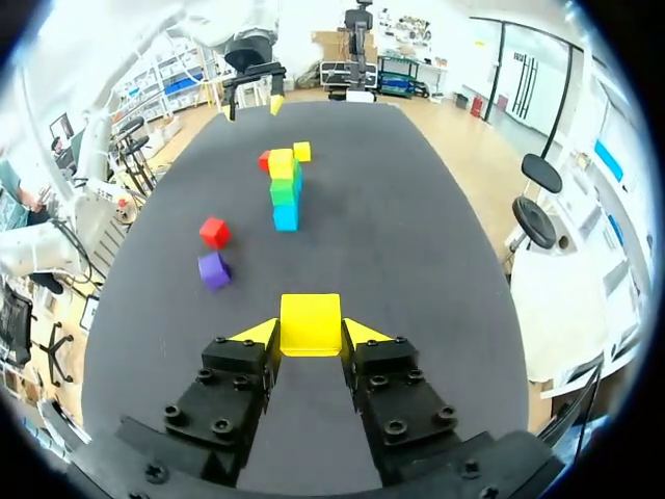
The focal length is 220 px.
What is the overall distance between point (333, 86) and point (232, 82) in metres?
3.448

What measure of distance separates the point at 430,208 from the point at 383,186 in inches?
3.58

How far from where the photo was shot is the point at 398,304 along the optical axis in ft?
0.790

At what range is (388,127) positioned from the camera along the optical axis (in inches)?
20.76

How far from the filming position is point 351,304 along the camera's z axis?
0.802ft

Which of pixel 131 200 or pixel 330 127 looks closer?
pixel 330 127

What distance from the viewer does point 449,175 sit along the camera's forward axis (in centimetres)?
39.4

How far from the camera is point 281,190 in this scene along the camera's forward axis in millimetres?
279

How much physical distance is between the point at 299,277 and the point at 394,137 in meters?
0.432

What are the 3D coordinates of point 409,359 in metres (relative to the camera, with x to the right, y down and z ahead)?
(0.033, 0.042, 0.066)

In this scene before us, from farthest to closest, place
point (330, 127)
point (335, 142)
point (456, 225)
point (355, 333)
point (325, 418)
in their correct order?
point (330, 127), point (335, 142), point (456, 225), point (325, 418), point (355, 333)

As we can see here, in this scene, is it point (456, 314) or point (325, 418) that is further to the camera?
point (456, 314)

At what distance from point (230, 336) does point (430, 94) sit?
15.395 ft

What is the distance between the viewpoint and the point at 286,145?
46.7 cm

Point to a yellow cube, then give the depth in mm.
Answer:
(310, 323), 100 mm

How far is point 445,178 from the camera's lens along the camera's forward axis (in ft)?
1.268

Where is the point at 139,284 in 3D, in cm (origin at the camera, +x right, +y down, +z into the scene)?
(-28.3, 6.7, 25.8)

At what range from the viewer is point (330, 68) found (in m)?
2.731
